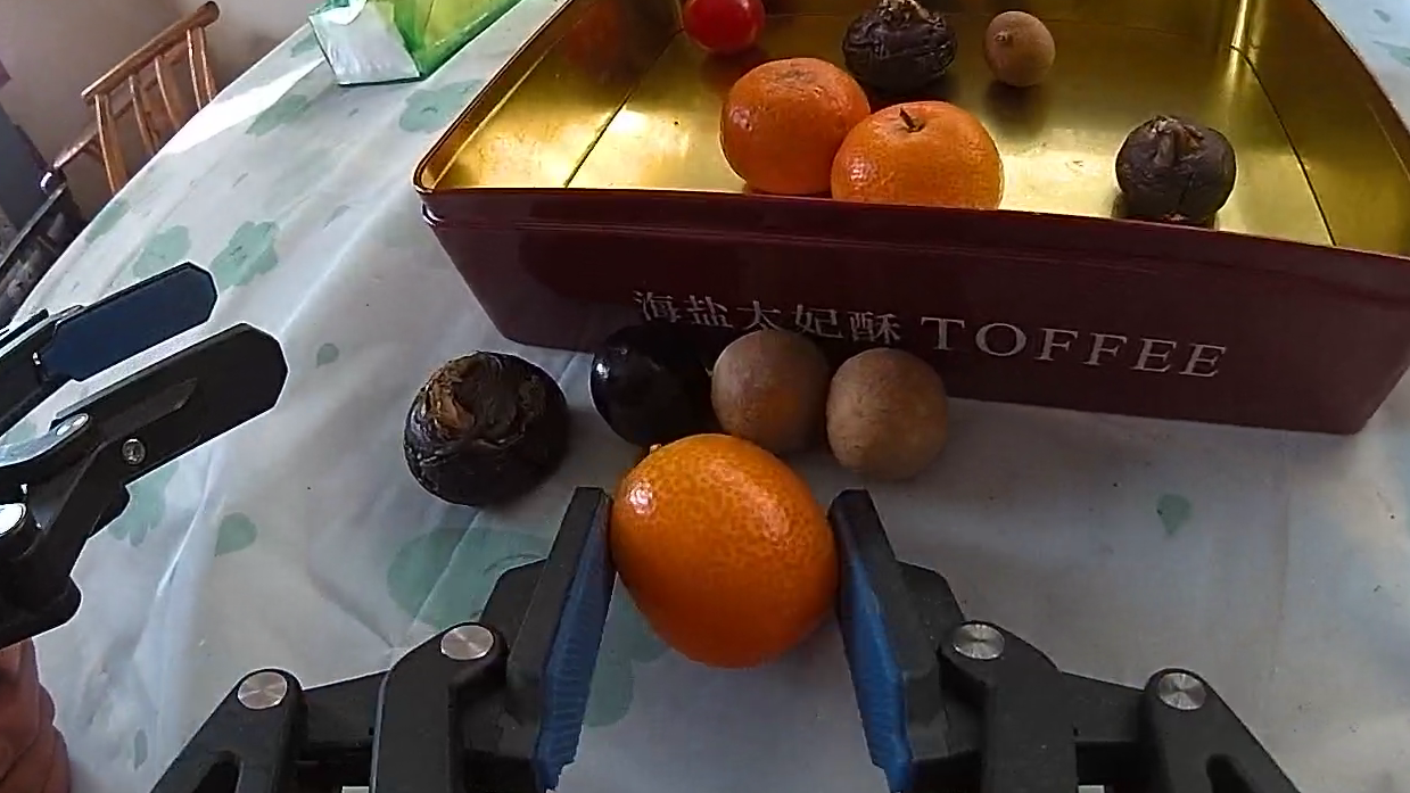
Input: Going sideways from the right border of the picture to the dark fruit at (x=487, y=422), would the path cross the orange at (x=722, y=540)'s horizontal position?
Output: Yes
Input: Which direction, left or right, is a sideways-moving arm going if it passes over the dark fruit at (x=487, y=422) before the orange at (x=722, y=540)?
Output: Right
